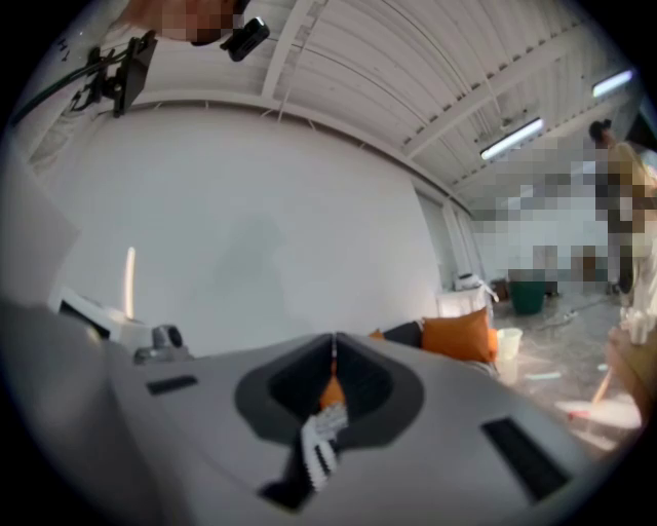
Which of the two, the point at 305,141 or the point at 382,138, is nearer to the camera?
the point at 305,141

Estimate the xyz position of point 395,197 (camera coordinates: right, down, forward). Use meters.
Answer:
(0.758, -0.725, 1.682)

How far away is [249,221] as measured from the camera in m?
0.85

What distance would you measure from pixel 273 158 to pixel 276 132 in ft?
1.28

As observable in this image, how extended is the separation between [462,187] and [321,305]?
12.401 feet

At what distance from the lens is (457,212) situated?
10.233 feet

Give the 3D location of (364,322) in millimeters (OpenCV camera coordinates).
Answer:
(236, 447, 1038)

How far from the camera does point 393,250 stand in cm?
139.2

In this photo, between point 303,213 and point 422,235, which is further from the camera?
point 422,235

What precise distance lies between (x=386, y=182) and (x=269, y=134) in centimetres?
135.8

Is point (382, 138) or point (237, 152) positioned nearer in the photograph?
point (237, 152)

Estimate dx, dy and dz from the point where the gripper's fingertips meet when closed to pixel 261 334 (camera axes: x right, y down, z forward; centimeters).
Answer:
(-36.5, 34.5, 62.3)

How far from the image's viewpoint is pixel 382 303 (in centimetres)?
115.9

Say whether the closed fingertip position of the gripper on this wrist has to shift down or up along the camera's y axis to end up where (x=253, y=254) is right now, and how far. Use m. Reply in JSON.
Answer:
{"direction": "up", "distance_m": 0.080}

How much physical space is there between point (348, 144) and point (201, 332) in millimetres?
2139

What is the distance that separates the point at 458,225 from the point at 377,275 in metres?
3.12

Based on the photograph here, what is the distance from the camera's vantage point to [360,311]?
3.431ft

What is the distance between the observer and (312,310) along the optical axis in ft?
2.93

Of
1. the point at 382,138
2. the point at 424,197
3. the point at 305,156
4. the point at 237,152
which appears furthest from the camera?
the point at 424,197

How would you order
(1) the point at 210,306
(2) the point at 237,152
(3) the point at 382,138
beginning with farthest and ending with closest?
(3) the point at 382,138, (2) the point at 237,152, (1) the point at 210,306

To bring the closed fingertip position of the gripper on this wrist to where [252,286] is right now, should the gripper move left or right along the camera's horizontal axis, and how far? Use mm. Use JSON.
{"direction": "left", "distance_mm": 423}

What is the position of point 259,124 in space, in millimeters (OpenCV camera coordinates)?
(-659, -1223, 1067)

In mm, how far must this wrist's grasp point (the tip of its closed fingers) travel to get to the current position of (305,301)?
821

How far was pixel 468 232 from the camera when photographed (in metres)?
3.22

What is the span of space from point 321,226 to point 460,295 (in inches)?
61.68

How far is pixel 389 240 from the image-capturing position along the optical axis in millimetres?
1396

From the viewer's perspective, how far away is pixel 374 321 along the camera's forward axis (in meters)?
1.08
